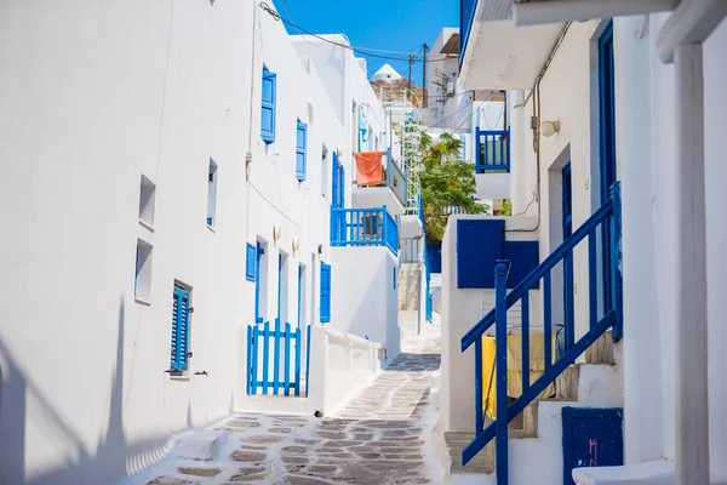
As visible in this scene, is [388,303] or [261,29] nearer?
[261,29]

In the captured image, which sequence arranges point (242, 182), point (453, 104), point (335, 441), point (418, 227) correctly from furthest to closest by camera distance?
point (453, 104)
point (418, 227)
point (242, 182)
point (335, 441)

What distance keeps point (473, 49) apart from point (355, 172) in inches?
630

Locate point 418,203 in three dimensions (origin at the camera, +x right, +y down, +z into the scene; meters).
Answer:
(1.88, -1.34, 29.97)

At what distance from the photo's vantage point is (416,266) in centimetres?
2938

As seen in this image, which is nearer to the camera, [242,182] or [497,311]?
[497,311]

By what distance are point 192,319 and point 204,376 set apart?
0.81 m

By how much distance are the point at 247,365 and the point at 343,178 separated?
1127cm

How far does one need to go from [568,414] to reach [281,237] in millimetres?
10477

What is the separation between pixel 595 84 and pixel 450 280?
2.42 m

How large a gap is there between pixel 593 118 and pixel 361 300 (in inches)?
553

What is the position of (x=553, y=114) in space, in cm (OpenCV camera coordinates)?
(189, -128, 879)

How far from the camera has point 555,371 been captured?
5.49 metres

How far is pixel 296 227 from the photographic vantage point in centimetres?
1688

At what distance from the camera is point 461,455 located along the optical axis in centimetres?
604

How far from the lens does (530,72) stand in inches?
367

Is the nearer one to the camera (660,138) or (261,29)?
(660,138)

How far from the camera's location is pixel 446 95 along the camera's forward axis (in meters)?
50.4

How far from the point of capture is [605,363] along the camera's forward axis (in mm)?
5762

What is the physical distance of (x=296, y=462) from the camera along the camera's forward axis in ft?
27.2

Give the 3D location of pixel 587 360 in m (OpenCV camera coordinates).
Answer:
(1.60, 0.84, 6.29)

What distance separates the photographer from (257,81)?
44.5ft

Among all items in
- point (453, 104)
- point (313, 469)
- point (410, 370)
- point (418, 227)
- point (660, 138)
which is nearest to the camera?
point (660, 138)
